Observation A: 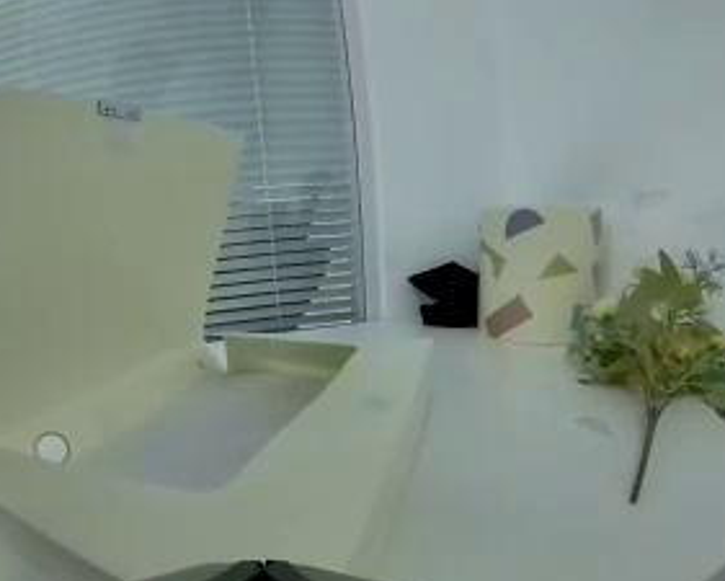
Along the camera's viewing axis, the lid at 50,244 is 19.8 cm out.
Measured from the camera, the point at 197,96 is 59.8 cm away.
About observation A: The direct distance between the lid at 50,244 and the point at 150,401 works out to 17.0 cm.
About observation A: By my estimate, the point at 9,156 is 16.3 cm from the camera.
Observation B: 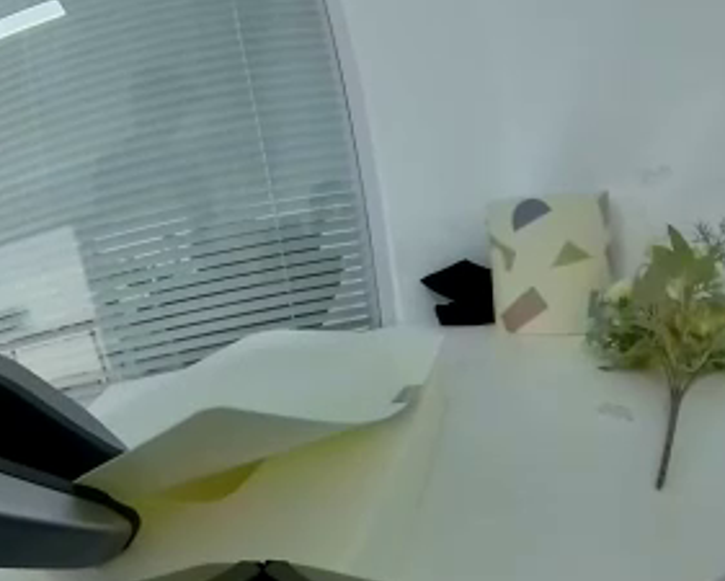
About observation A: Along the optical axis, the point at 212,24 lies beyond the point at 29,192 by 41.1 cm.
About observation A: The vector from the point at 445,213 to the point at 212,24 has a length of 51.0 cm.
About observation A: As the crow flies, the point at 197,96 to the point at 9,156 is 50.3 cm.
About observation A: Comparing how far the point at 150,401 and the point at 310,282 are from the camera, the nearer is the point at 150,401.
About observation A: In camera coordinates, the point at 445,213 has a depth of 71.9 cm.
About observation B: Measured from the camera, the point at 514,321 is 56.2 cm away.
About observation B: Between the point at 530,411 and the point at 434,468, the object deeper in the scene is the point at 530,411.
